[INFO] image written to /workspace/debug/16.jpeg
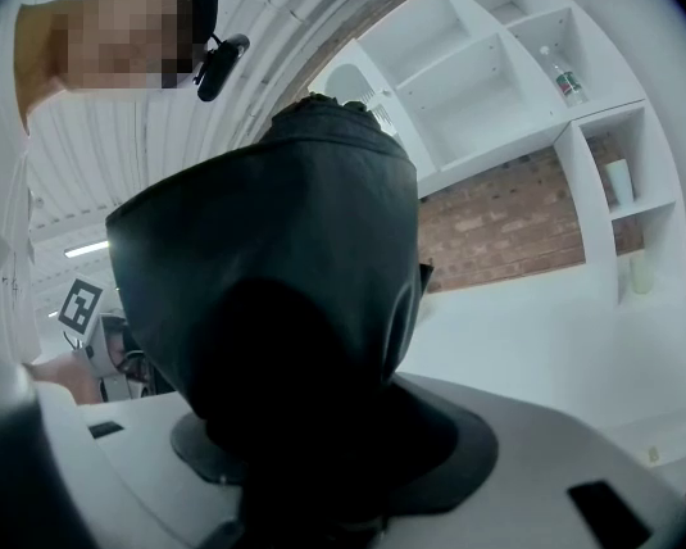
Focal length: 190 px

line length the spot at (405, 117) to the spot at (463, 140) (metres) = 0.272
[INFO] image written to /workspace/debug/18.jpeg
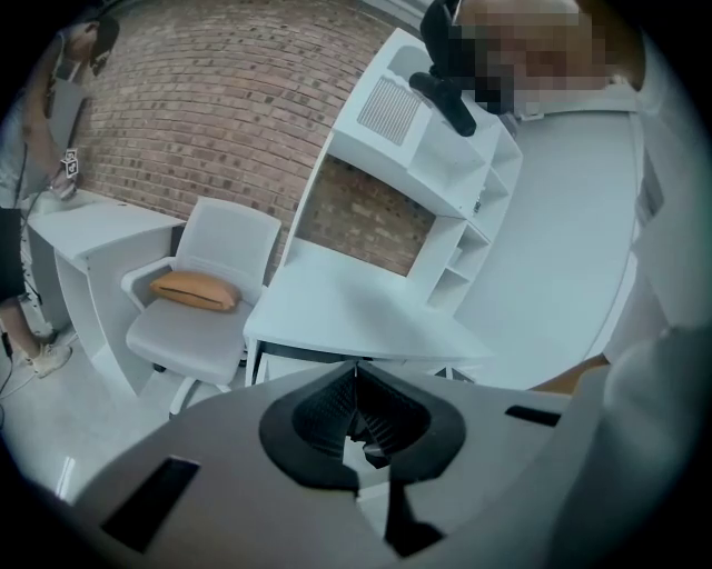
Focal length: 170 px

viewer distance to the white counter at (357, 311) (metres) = 0.516
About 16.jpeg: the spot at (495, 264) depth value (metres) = 0.683
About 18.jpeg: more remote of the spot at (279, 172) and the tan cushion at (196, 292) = spot at (279, 172)
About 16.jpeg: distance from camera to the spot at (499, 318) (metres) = 0.528
